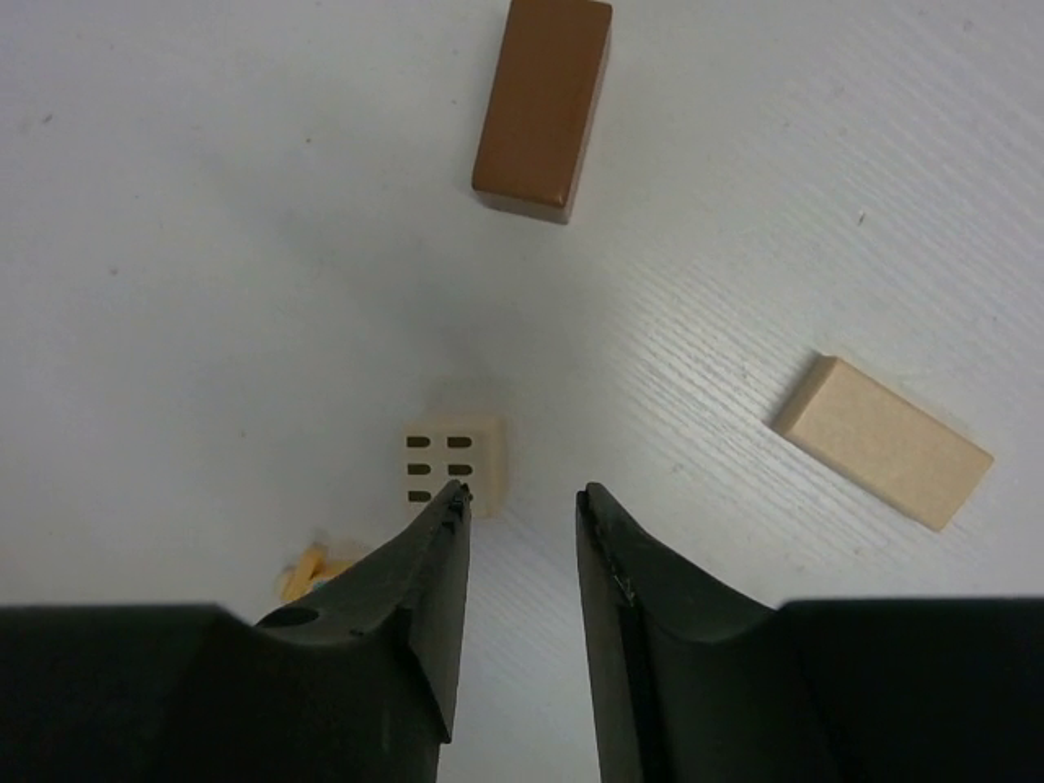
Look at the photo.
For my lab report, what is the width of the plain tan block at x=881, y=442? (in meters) 0.030
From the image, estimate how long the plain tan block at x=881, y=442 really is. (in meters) 0.061
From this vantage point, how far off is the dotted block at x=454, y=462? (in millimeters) 196
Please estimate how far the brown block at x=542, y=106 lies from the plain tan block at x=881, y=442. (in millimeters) 144
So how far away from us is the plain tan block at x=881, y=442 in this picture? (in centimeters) 19.7
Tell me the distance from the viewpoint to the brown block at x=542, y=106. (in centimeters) 18.5
